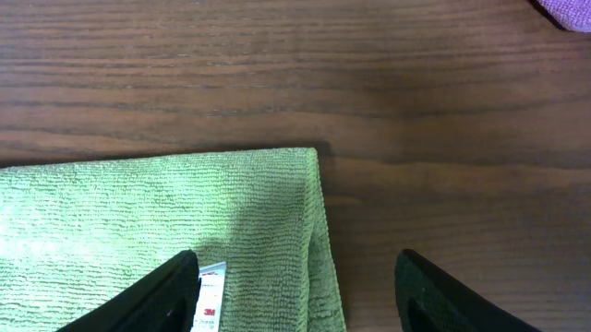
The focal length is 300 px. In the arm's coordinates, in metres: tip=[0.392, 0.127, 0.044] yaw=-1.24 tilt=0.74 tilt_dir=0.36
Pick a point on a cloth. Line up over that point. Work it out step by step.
Cloth: pixel (102, 217)
Going straight down, the gripper lands at: (294, 271)
Error right in the picture ≈ -0.086 m
Error up in the picture ≈ 0.022 m
Picture right, in the arm's axes = (cos(yaw), sin(yaw)) = (cos(-1.24), sin(-1.24)) = (0.325, -0.946)
Picture up, in the arm's axes = (-sin(yaw), cos(yaw)) = (0.946, 0.325)
Move = error right × picture right + error up × picture up = -0.086 × (0.325, -0.946) + 0.022 × (0.946, 0.325) = (-0.007, 0.089) m
New position = tip + move = (0.392, 0.127) + (-0.007, 0.089) = (0.385, 0.216) m
Distance to move = √((-0.007)² + 0.089²) = 0.089 m
Already lined up (within 0.02 m)? 0.089 ≥ 0.02, so no
